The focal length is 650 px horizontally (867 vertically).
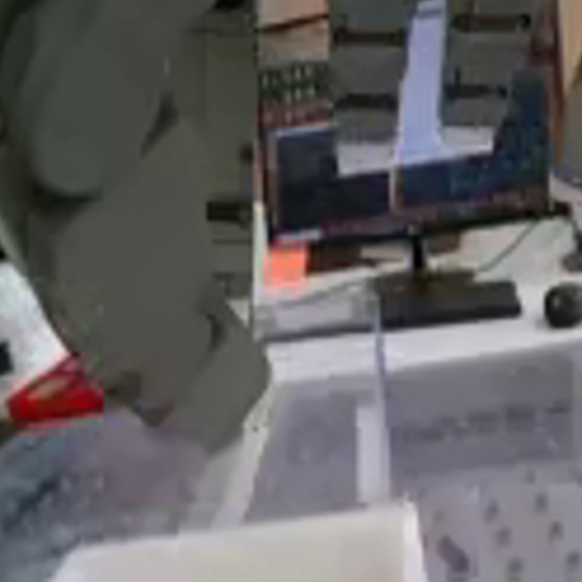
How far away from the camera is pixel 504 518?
0.299 metres

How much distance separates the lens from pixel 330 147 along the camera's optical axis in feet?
3.829

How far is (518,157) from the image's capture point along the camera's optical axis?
1.087 m

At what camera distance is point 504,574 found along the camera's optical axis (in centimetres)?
25.9

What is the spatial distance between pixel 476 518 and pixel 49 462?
1.009 ft

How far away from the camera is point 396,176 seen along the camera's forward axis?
113.9 centimetres

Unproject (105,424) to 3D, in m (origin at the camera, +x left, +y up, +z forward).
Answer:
(0.147, -0.081, 0.520)

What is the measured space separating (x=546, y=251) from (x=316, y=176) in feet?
1.565

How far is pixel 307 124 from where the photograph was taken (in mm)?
1178

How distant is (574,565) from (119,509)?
9.88 inches

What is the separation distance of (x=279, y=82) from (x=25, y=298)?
0.525 meters

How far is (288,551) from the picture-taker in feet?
0.619

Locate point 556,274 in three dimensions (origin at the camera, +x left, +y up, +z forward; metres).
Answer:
(-0.466, 0.022, 1.104)

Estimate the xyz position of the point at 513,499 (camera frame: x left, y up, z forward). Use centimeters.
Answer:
(-11.2, -7.9, 31.2)

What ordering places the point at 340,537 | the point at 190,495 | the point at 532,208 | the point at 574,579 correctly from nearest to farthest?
the point at 340,537 → the point at 574,579 → the point at 190,495 → the point at 532,208

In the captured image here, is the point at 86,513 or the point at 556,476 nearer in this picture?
the point at 556,476

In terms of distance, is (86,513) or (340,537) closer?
(340,537)

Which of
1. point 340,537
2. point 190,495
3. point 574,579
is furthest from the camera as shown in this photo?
point 190,495

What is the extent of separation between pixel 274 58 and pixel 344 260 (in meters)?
0.471

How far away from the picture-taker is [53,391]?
0.863 meters

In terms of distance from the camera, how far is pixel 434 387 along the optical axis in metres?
0.486

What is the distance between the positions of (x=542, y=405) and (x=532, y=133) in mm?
754
